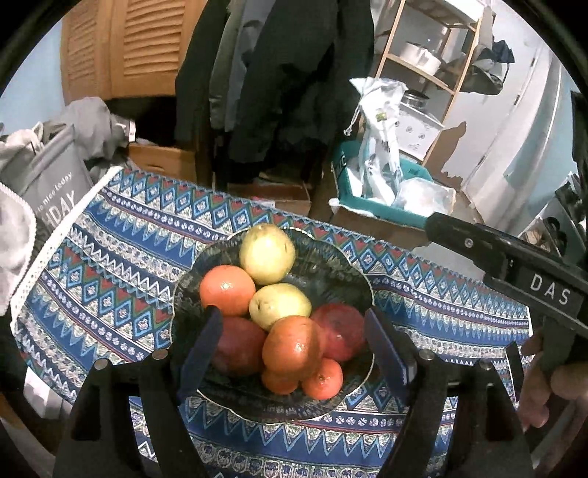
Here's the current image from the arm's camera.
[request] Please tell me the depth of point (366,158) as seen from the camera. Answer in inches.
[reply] 20.3 inches.
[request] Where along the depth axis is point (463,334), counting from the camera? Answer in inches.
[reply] 12.6 inches.
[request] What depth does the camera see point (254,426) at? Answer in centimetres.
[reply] 19.3 centimetres.
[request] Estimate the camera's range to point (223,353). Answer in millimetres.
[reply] 192 millimetres.
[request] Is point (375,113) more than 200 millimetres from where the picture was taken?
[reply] Yes.
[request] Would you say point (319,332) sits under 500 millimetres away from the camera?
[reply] Yes.
